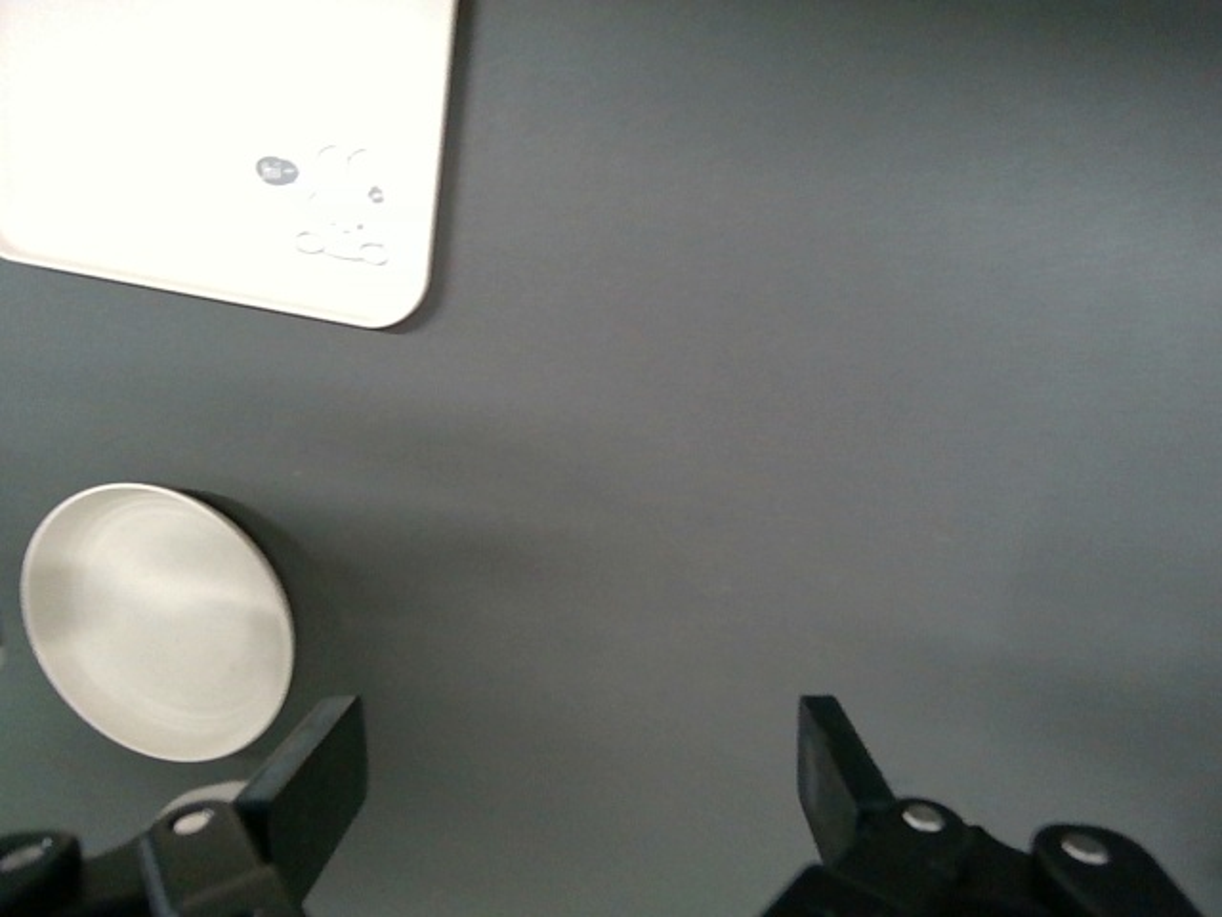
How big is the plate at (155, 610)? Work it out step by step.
True span: about 19.8 cm
Edges: (51, 514), (265, 727)
Apparent span = sqrt((265 - 51)^2 + (727 - 514)^2) = 302 px
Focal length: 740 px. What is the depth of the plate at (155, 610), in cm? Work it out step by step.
Depth = focal length * true span / apparent span = 740 * 19.8 / 302 = 48.5 cm
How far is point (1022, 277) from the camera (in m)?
0.38
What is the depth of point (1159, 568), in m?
0.40
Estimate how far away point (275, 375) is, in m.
0.46
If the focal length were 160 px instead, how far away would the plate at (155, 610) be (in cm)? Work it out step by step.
Depth = focal length * true span / apparent span = 160 * 19.8 / 302 = 10.5 cm
